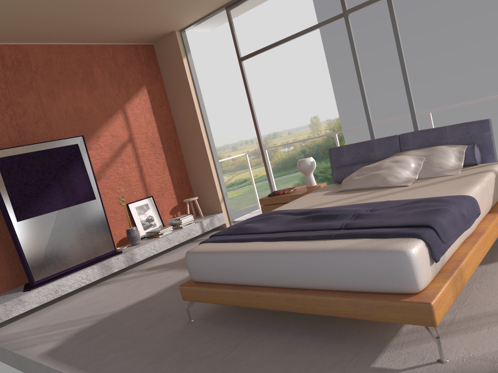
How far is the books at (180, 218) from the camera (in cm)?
646.9
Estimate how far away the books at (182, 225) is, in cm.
645.9
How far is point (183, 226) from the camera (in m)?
6.469
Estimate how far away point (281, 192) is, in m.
5.178
